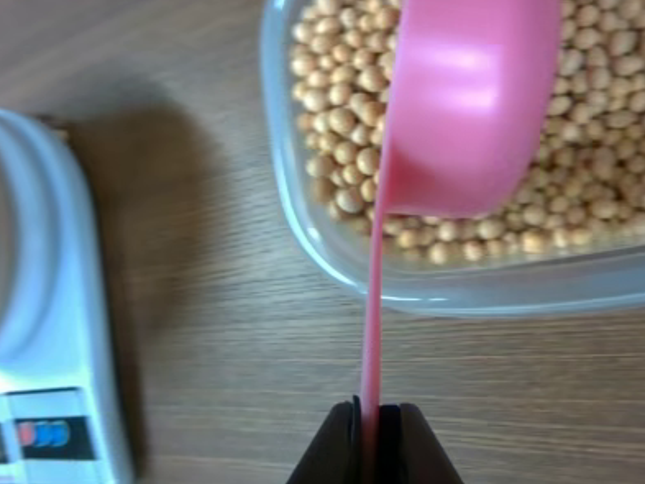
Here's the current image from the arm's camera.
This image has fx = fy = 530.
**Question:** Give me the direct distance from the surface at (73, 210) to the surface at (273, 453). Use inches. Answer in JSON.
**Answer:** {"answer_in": 6.2}

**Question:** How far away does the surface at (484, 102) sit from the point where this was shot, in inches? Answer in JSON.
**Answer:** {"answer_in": 4.2}

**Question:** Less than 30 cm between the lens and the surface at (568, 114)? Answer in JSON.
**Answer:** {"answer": true}

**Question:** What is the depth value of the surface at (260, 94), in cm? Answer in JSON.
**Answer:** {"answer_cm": 24.9}

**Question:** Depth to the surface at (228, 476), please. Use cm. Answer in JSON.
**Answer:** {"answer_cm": 25.9}

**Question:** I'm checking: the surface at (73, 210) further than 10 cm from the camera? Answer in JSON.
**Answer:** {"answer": true}

